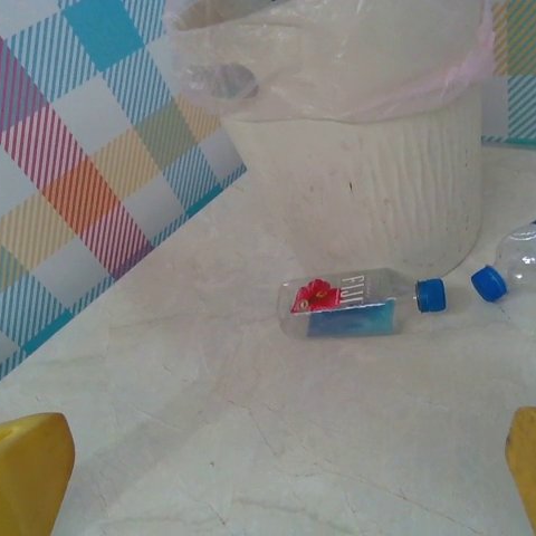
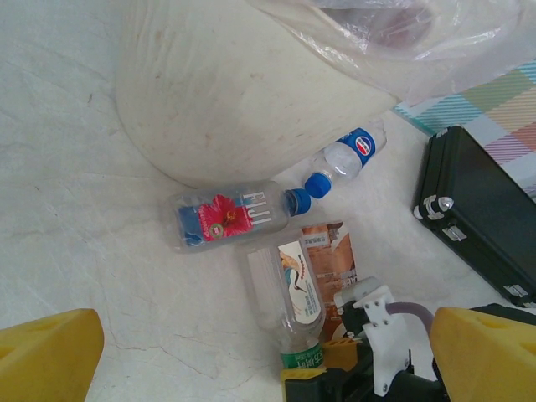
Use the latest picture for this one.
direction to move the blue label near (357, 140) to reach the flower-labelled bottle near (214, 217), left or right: left
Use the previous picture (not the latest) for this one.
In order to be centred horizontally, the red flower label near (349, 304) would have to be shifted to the left.
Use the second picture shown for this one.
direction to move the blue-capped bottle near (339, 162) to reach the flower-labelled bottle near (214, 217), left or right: left
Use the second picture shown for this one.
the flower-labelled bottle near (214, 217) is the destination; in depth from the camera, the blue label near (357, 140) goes closer
